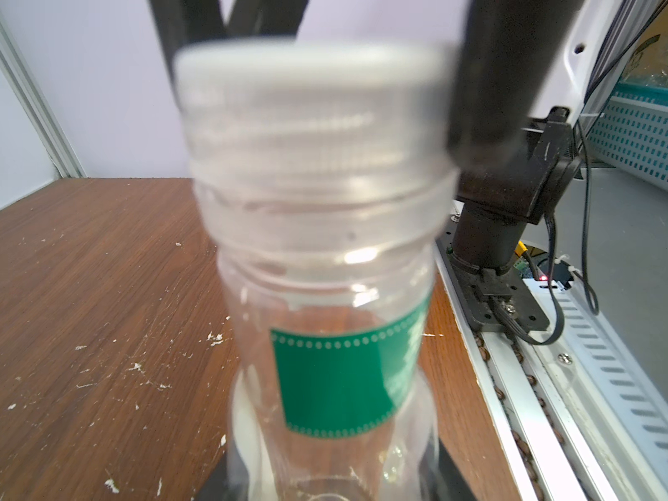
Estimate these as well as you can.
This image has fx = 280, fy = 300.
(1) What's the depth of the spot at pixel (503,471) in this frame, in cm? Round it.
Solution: 18
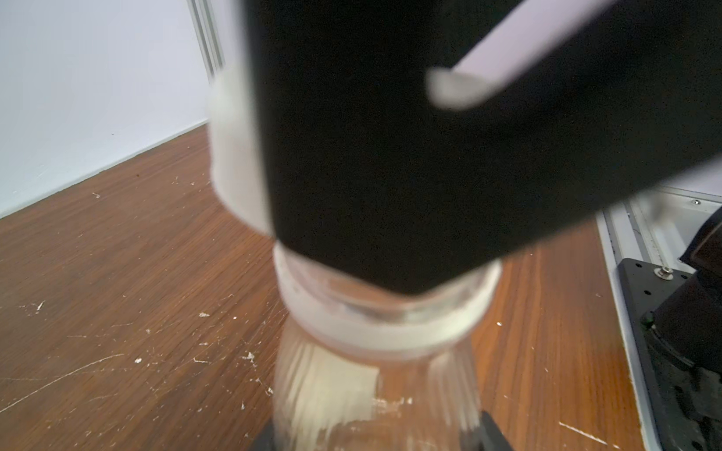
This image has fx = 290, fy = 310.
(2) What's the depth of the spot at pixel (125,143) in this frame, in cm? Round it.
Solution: 52
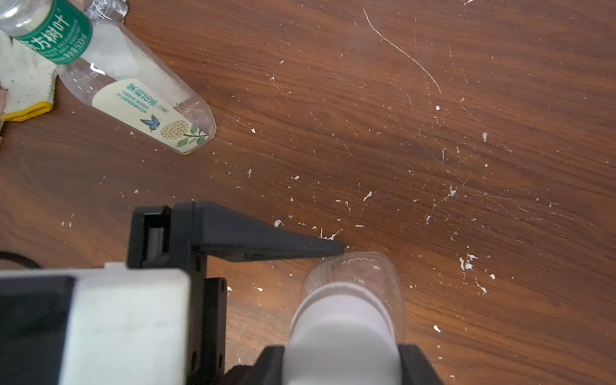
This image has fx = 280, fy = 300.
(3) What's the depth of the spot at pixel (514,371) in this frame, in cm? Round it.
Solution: 25
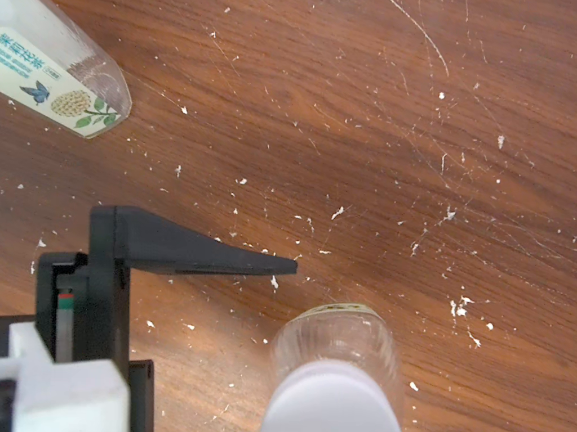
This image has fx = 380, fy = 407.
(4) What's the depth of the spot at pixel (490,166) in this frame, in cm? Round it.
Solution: 31
